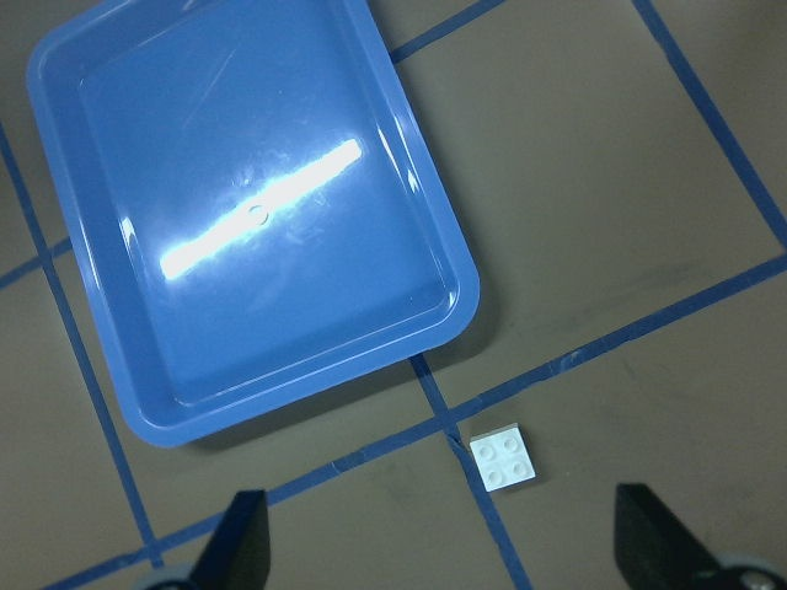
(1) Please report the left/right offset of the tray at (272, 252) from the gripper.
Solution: 10.3 cm to the left
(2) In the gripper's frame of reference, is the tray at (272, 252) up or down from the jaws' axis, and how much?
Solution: 6.0 cm up
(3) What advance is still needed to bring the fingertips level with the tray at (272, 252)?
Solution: 26.5 cm
